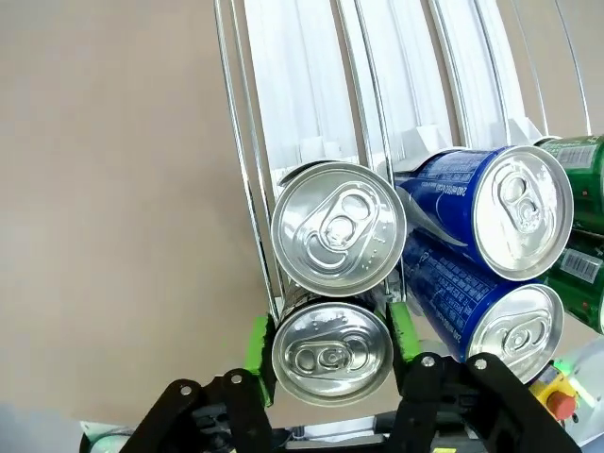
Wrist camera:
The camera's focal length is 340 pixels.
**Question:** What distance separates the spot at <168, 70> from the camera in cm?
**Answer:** 23.4 cm

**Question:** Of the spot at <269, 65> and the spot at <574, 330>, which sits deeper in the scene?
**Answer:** the spot at <574, 330>

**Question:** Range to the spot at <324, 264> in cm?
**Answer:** 12.7 cm

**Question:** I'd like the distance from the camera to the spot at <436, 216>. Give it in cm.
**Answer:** 14.5 cm

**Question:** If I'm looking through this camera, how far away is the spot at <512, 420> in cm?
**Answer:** 6.9 cm

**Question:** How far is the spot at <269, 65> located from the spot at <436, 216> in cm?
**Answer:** 16.2 cm

